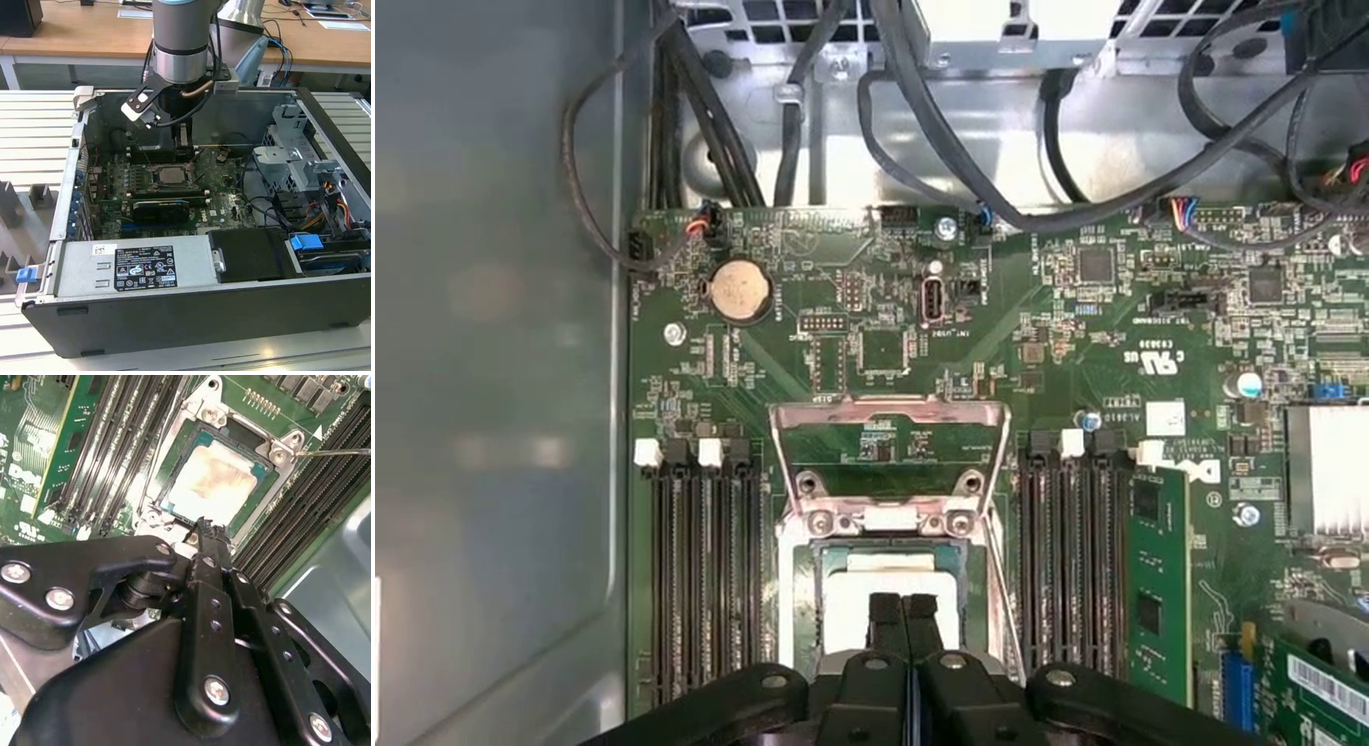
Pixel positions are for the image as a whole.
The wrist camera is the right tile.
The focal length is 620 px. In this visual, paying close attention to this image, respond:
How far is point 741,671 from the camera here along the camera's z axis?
0.11 meters

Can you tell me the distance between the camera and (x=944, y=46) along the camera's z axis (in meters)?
0.14

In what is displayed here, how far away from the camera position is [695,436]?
21.2 centimetres

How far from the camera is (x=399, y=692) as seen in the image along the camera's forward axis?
0.12 metres

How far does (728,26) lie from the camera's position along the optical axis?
212mm

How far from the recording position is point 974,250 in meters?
0.21

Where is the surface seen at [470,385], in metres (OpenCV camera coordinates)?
(-0.088, 0.001, 0.135)

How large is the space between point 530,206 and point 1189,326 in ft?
0.68

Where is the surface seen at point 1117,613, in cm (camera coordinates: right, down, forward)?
(8.2, 7.7, 20.2)

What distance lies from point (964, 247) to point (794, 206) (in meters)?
0.07

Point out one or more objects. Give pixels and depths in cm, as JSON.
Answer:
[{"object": "cover", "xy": [888, 414], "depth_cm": 21.0}, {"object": "board", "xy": [840, 328], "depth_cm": 21.3}, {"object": "cpu", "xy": [842, 609], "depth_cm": 20.1}]

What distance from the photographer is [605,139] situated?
0.20m

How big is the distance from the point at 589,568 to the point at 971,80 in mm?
216

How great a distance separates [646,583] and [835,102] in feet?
0.61

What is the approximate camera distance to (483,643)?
0.14m

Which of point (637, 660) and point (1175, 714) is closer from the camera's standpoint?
point (1175, 714)

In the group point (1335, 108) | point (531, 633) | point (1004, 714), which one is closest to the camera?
point (1004, 714)

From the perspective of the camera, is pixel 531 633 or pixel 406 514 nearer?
pixel 406 514
